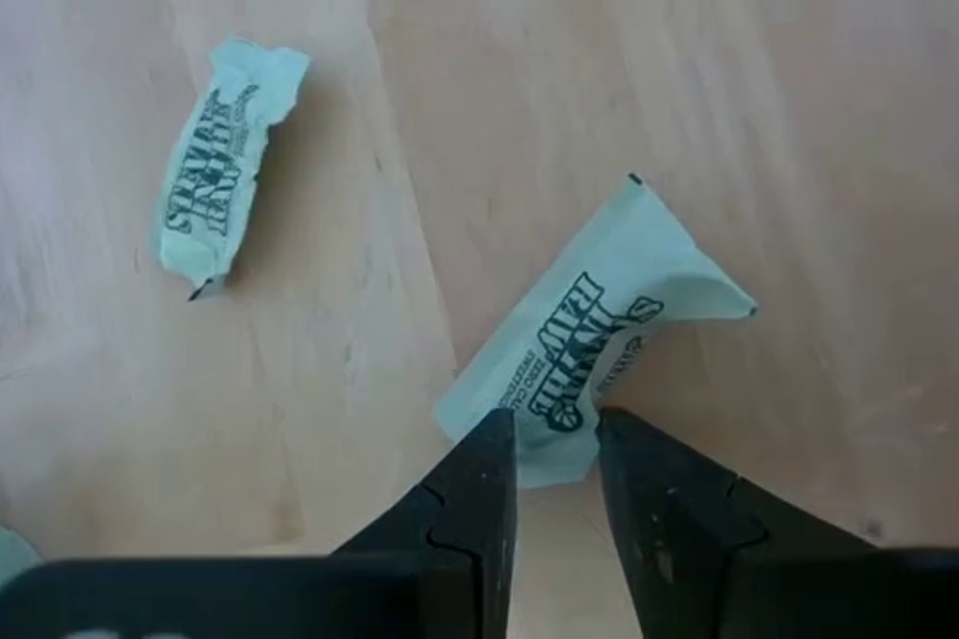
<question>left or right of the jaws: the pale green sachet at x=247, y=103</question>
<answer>left</answer>
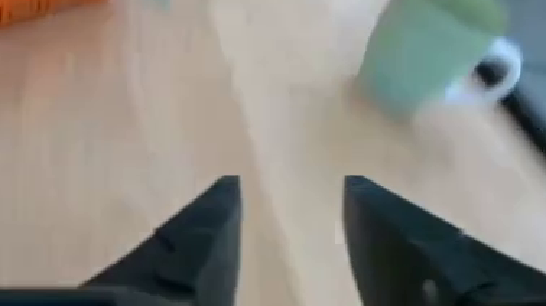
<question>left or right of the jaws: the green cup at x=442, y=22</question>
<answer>right</answer>
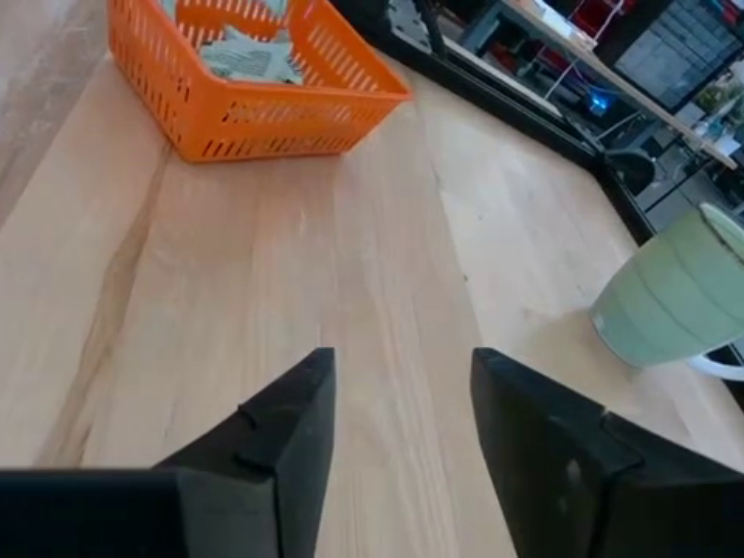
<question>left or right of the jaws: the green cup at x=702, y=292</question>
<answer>right</answer>
